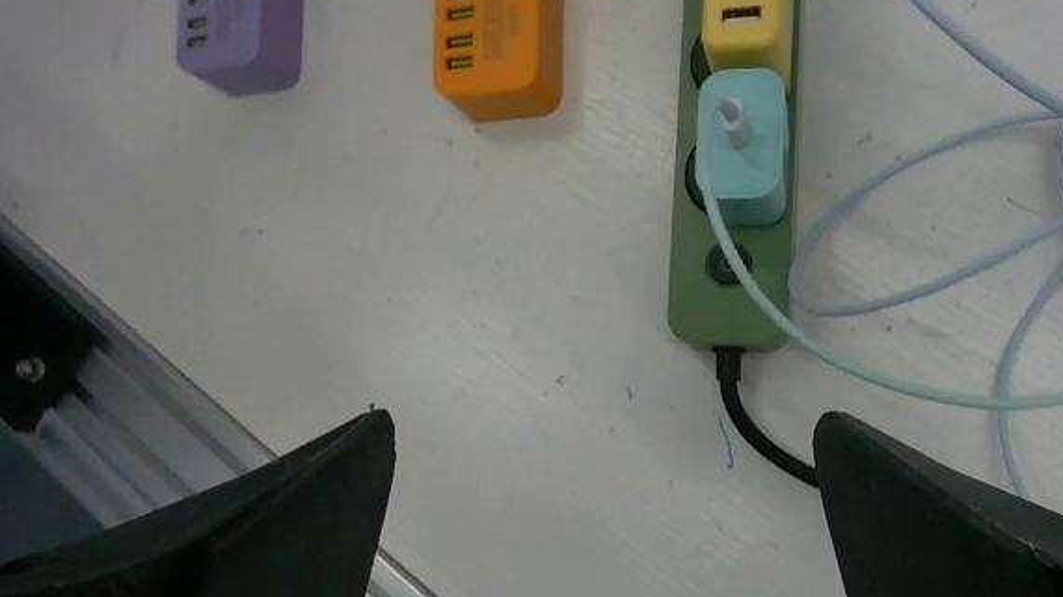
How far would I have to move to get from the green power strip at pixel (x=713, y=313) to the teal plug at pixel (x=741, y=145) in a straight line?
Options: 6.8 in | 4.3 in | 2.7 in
2.7 in
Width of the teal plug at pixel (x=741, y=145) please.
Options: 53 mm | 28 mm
28 mm
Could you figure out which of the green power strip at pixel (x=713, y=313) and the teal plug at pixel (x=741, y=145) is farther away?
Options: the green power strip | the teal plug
the green power strip
